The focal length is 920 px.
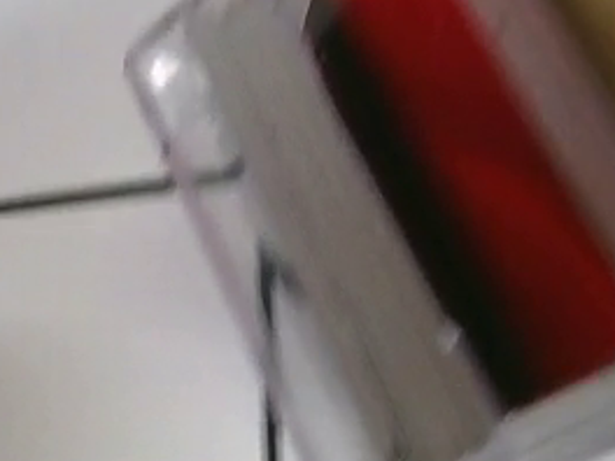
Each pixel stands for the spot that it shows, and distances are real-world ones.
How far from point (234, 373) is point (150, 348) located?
23mm

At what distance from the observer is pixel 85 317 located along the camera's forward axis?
0.743ft

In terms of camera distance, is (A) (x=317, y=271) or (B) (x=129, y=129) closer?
(A) (x=317, y=271)

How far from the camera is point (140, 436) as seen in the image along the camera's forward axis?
217mm

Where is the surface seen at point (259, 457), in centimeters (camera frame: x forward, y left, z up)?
(20.5, 1.1, -5.1)

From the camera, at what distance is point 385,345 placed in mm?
139

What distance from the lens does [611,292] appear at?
0.127 metres

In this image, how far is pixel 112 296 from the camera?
0.737 ft

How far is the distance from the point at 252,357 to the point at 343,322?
0.071 meters

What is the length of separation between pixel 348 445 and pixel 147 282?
63 mm

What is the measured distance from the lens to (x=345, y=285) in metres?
0.143

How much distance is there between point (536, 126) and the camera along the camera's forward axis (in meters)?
0.130

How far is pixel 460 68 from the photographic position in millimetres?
142

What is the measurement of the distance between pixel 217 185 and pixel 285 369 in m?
0.047

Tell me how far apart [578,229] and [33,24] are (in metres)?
0.169

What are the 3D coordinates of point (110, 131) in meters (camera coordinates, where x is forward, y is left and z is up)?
(0.231, 0.050, 0.025)

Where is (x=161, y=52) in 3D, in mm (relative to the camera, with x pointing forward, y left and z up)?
(229, 36, 44)

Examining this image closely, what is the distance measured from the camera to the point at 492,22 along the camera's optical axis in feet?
0.439

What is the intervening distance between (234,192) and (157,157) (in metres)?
0.023
